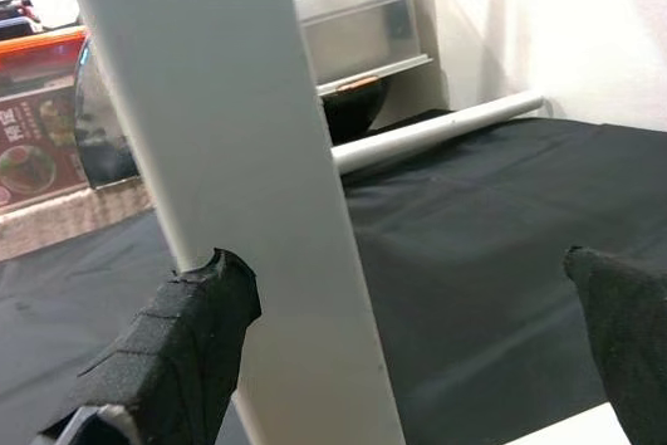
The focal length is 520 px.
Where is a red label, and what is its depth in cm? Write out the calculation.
Position in the image: (28, 159)
Edge pixels: (19, 95), (33, 201)
Span in pixels = sqrt((33 - 19)^2 + (201 - 95)^2) = 107 px
Physical span ≈ 18.9 cm
Depth = focal length * physical span / span in pixels = 520 * 18.9 / 107 = 91.9 cm
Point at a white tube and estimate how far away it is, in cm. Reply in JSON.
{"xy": [366, 152], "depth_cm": 63.3}
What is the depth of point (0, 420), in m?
0.329
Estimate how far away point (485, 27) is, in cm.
74.7
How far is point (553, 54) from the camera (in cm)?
66.4
